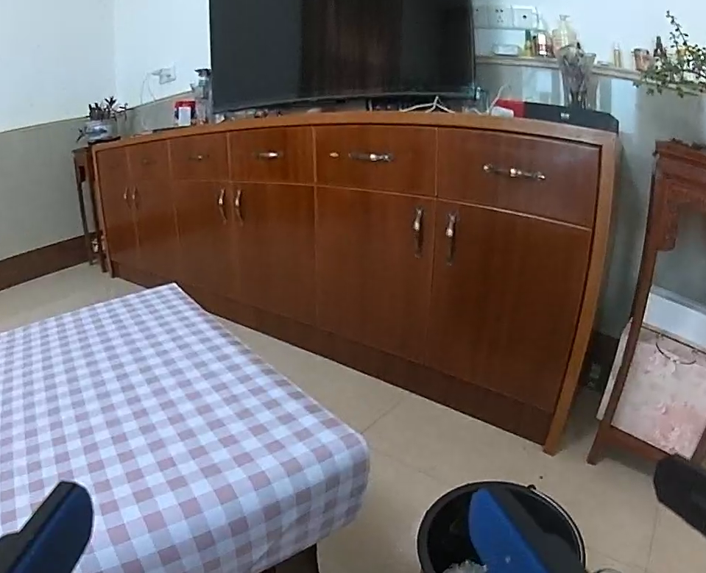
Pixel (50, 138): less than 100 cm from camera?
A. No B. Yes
A
